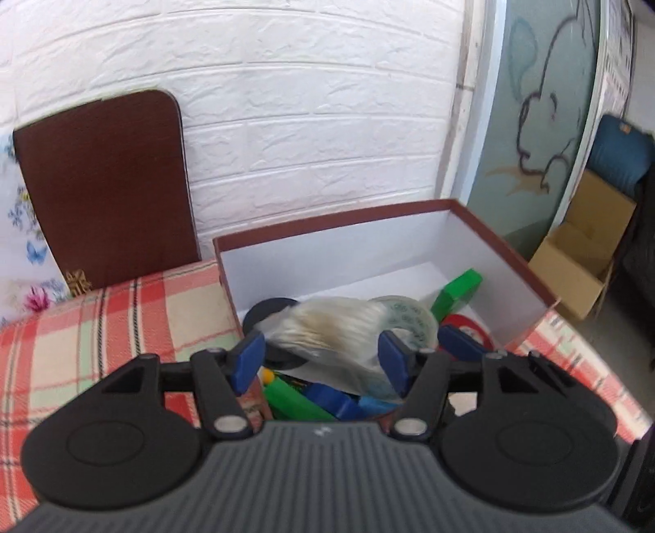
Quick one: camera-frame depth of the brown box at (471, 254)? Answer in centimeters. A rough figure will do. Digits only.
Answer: 34
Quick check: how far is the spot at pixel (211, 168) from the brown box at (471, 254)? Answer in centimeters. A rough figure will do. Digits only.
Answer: 35
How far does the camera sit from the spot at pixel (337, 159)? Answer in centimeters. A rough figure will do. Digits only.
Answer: 46
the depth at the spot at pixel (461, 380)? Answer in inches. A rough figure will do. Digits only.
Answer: 3
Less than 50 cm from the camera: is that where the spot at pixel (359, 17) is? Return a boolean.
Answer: true
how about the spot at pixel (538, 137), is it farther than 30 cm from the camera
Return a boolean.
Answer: true
